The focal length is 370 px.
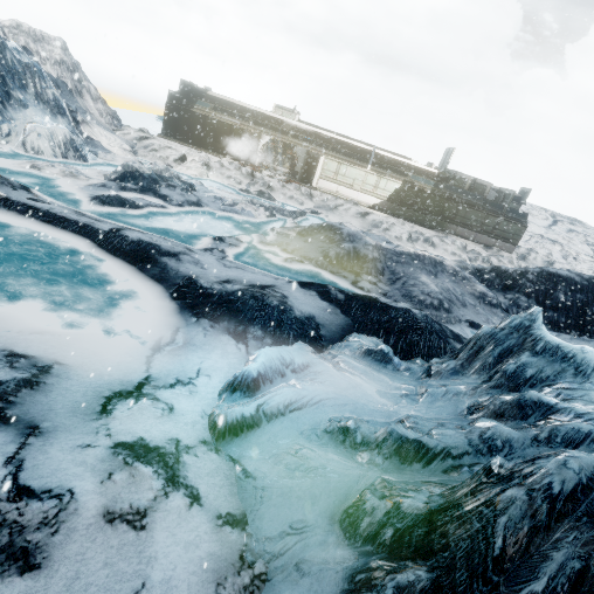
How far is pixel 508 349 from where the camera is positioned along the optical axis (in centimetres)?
687

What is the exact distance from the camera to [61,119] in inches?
915

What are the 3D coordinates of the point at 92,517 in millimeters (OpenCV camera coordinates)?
(-2419, 2617, 4449)

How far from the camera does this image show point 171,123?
1291 inches

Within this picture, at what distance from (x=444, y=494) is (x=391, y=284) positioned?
513 inches

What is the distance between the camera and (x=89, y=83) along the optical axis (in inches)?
1122

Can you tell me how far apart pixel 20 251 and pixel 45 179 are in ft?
25.8

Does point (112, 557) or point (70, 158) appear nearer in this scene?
point (112, 557)

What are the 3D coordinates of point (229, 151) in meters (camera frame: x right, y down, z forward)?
(-5.82, -12.66, 32.89)

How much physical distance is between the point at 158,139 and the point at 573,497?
34262 mm

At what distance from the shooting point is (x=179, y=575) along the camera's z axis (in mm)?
4185

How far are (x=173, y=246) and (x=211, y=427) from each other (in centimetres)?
813

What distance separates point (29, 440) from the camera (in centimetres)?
516

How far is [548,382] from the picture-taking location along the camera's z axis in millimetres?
6005

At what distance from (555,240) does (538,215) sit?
32.3 ft

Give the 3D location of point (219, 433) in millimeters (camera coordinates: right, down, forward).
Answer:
(-1283, 2256, 6187)

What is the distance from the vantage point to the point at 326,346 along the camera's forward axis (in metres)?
10.2

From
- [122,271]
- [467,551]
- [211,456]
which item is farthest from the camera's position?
[122,271]

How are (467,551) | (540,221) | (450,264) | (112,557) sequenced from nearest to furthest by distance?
(467,551) < (112,557) < (450,264) < (540,221)

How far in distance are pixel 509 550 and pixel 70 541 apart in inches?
178

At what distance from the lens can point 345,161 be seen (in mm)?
32017

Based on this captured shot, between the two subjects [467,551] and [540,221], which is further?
[540,221]
